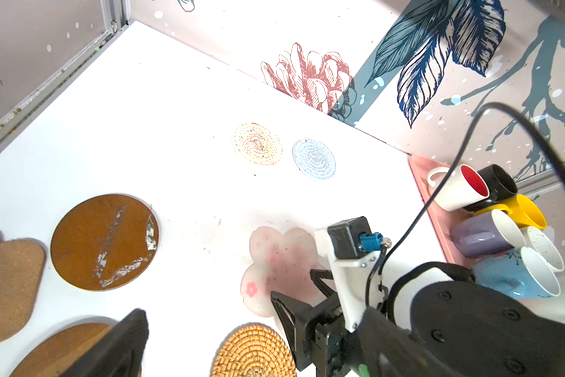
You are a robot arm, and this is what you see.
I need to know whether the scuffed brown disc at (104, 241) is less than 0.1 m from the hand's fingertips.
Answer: Nope
